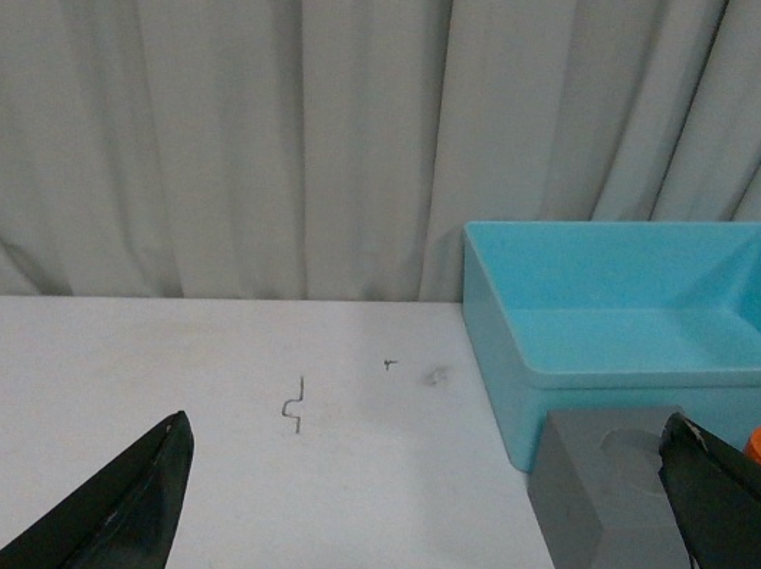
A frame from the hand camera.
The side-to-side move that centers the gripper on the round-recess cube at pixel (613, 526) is 11.9 cm to the right.
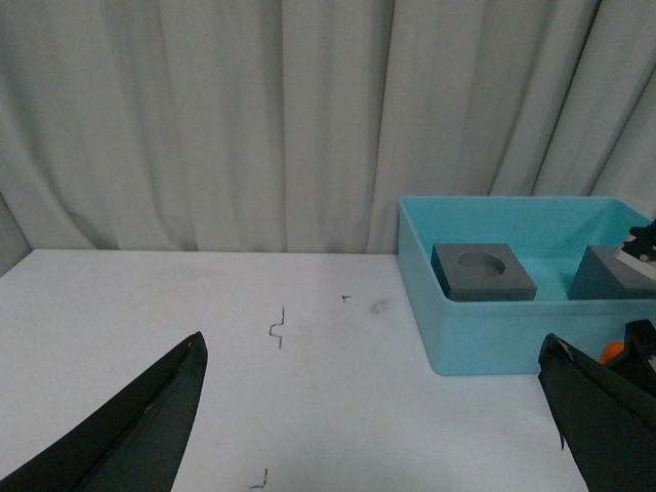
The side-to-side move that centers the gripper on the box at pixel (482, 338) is 13.9 cm to the right.
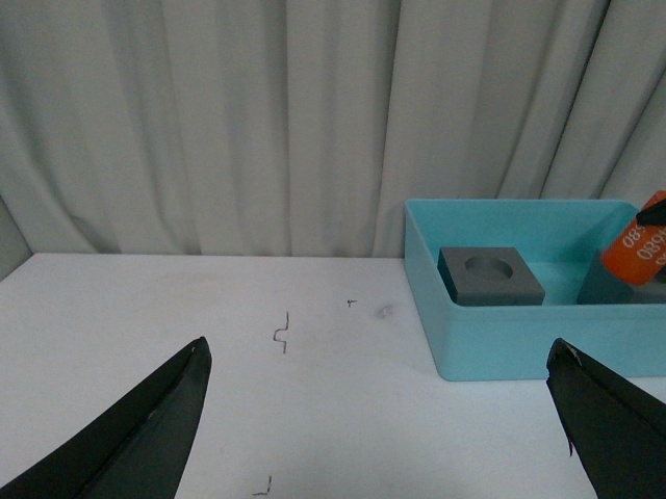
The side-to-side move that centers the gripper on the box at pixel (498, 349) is 15.0 cm to the right.
